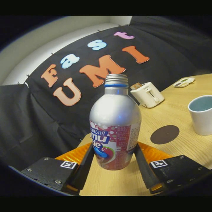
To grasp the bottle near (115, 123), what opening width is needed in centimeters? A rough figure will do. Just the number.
6
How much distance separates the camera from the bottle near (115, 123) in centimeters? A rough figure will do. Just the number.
9
